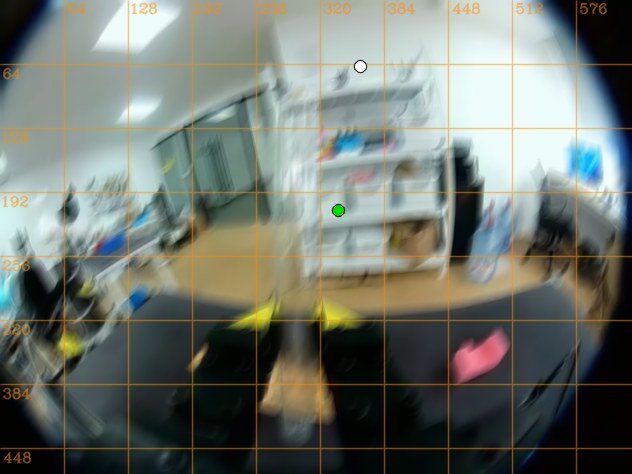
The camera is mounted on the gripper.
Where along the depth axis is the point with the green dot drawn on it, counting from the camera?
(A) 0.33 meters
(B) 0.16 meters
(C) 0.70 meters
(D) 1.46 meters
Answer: D
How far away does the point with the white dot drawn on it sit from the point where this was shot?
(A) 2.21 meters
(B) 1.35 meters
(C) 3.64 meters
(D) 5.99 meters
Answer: B
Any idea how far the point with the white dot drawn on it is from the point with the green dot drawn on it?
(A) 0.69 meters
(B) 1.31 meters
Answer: B
